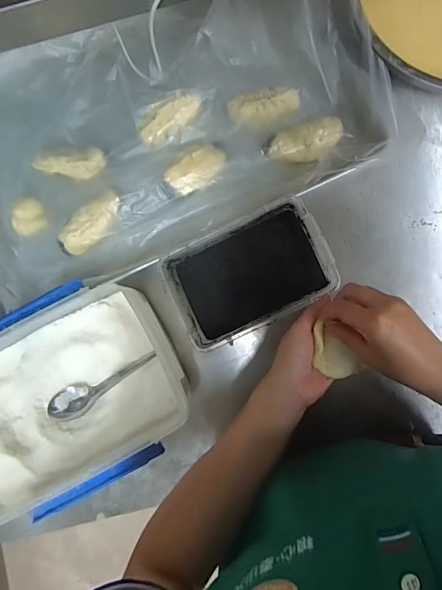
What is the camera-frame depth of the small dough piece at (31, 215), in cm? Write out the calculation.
Edge pixels: (29, 198), (29, 237)
Actual span across the view: about 5.8 cm
Span in pixels = 237 - 198 = 39 px
Focal length: about 390 px
Depth = focal length * actual span / span in pixels = 390 * 5.8 / 39 = 58.0 cm
